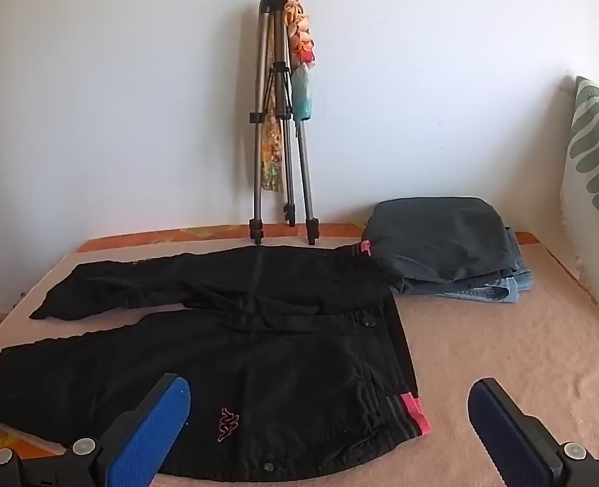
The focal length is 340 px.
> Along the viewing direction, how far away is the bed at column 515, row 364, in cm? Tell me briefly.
Roughly 36.1 cm.
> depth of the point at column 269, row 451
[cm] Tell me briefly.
About 28.2 cm from the camera.
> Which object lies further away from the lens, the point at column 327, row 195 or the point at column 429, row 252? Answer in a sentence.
It's the point at column 327, row 195.
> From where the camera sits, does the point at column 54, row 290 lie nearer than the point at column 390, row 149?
Yes.
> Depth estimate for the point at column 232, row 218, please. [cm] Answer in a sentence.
It's about 79.4 cm away.
